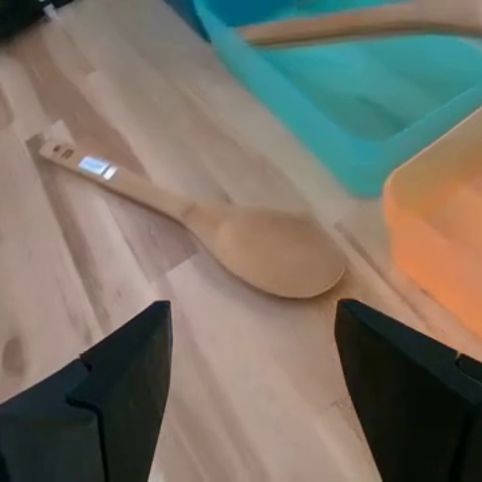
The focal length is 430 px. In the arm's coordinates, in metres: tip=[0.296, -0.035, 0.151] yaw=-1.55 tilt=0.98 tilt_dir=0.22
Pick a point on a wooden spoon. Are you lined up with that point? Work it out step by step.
Wooden spoon: pixel (269, 245)
Going straight down, the gripper lands at: (323, 432)
Offset right in the image: about -0.020 m
Offset up in the image: about 0.120 m
Image right, in the arm's axes = (cos(yaw), sin(yaw)) = (cos(-1.55), sin(-1.55)) = (0.021, -1.000)
Image up, in the arm's axes = (-sin(yaw), cos(yaw)) = (1.000, 0.021)
Move = offset right * image right + offset up * image up = -0.020 * (0.021, -1.000) + 0.120 * (1.000, 0.021) = (0.120, 0.023) m
Target = tip + move = (0.296, -0.035) + (0.120, 0.023) = (0.416, -0.012) m
Length of the move = sqrt(0.120^2 + 0.023^2) = 0.122 m
Lined up (within 0.02 m)? 0.122 >= 0.02, so no
